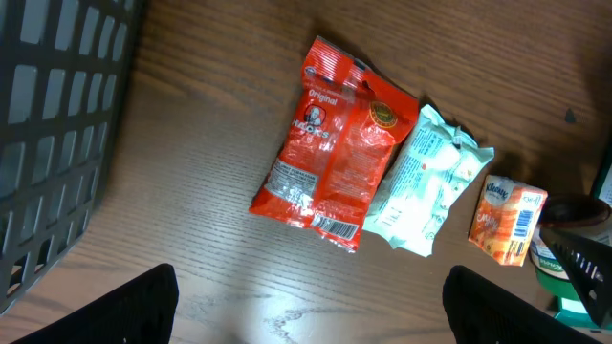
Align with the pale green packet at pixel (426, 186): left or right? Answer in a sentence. To bring the tool in line with the pale green packet at pixel (426, 186), nudge it right.
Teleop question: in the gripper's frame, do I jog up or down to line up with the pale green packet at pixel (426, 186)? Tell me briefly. It's down in the gripper's frame.
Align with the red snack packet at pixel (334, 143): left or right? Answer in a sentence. To bring the tool in line with the red snack packet at pixel (334, 143), nudge it right.
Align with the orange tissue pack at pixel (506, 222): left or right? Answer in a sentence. To bring the tool in line with the orange tissue pack at pixel (506, 222), nudge it right.
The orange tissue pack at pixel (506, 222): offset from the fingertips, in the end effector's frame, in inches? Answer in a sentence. The gripper should go 7.1 in to the right, 3.6 in down and 6.3 in forward.
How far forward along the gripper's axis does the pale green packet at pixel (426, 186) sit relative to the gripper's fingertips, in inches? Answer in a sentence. The axial distance from the jaws to the pale green packet at pixel (426, 186) is 7.1 in.
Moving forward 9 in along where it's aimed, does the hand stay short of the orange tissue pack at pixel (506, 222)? no
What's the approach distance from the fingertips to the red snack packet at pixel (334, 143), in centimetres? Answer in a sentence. Looking down the gripper's axis, the fingertips are behind the red snack packet at pixel (334, 143) by 17.8 cm.
